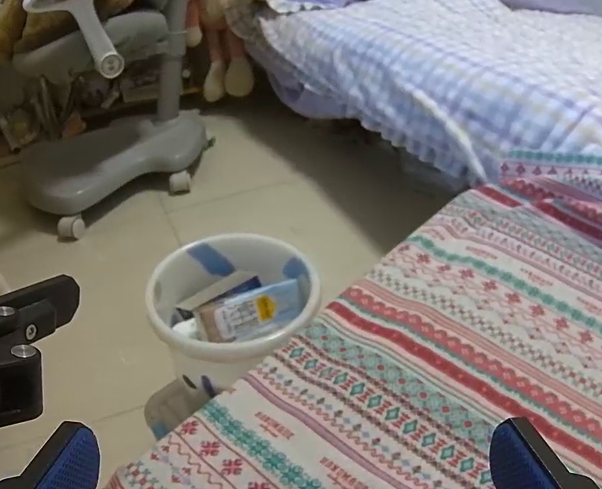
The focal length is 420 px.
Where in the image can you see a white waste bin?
(168, 314)

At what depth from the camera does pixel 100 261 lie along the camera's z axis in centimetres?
101.2

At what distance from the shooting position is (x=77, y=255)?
40.52 inches

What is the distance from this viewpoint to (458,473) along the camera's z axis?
10.59 inches

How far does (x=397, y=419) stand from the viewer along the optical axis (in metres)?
0.313

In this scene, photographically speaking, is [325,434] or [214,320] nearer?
[325,434]

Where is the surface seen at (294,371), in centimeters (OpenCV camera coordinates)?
(-0.5, 10.8, 36.0)

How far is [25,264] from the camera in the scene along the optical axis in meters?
0.990

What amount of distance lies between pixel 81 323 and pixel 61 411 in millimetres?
231

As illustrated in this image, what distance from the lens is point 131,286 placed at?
93.8 centimetres

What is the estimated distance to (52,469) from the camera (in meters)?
0.074

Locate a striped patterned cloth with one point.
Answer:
(532, 362)

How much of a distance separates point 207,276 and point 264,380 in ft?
0.852

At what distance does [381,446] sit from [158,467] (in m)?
0.166

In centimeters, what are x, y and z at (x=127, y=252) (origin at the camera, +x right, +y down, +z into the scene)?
(-44.0, 1.7, 104.3)

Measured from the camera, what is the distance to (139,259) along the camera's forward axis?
101.9 centimetres

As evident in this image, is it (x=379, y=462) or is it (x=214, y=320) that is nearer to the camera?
(x=379, y=462)
